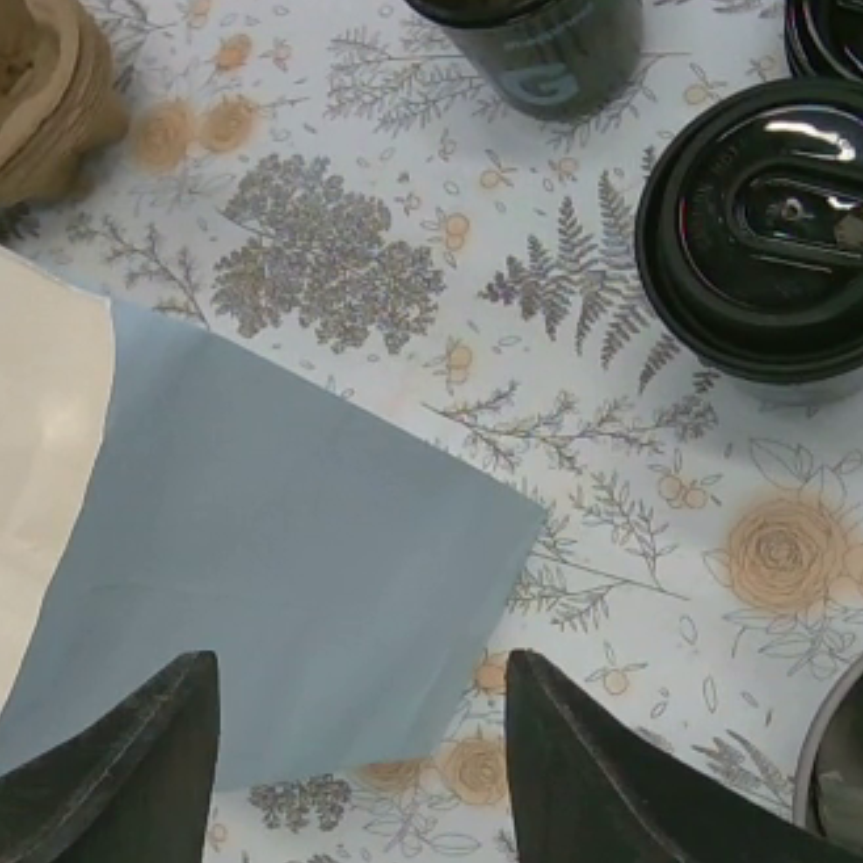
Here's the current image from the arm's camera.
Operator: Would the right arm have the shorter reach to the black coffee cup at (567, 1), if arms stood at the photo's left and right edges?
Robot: Yes.
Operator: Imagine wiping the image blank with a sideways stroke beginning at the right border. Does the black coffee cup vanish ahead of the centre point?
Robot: Yes.
